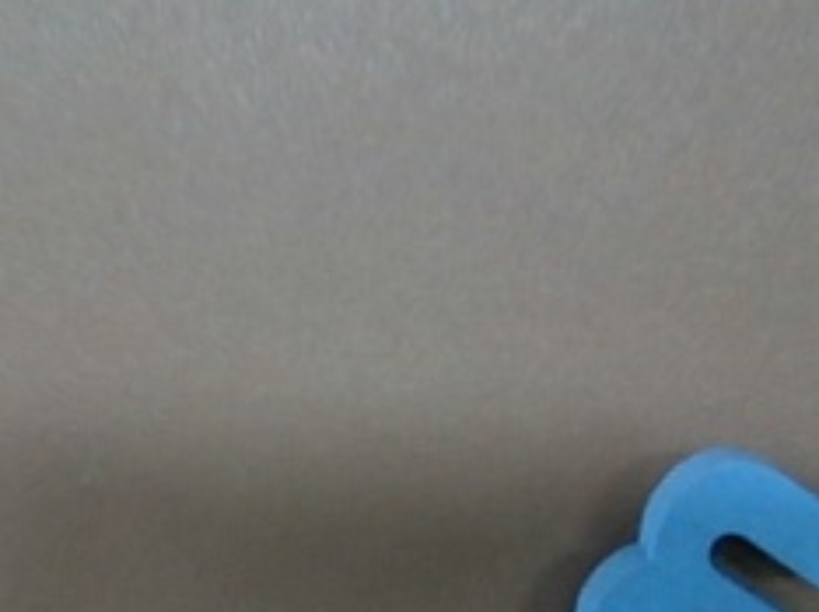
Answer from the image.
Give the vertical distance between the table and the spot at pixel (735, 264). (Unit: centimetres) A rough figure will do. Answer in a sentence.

Relative to the table, the height of the spot at pixel (735, 264) is 0 cm.

